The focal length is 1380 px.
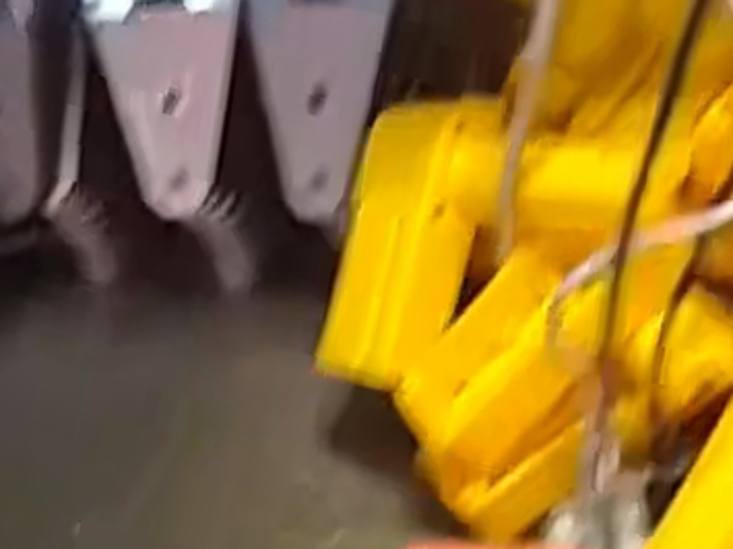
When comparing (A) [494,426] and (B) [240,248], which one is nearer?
(A) [494,426]

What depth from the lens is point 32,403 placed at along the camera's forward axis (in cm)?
65.7

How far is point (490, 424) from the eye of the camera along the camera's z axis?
19.46 inches

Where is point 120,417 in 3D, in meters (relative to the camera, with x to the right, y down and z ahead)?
(-0.119, 0.070, 0.663)

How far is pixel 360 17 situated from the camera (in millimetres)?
596

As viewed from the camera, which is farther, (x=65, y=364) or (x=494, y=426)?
(x=65, y=364)

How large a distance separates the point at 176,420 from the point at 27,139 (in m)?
0.155

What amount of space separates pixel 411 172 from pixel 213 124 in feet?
0.410

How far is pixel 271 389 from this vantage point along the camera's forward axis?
0.682 metres

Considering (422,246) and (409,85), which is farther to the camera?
(409,85)

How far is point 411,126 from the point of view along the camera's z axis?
0.537 metres

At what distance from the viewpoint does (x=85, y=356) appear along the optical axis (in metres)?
0.678

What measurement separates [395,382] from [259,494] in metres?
0.152

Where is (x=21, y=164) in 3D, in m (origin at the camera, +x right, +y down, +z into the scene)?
(-0.155, -0.050, 0.614)

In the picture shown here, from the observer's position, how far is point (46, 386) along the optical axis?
0.664 meters

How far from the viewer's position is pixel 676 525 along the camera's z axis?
0.466 meters

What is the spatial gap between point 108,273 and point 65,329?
0.117 ft

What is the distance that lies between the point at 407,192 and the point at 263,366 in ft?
0.615

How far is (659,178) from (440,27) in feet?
0.673

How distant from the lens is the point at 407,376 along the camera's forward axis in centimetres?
52.2

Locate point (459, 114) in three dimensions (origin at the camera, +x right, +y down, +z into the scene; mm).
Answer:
(35, -61, 530)
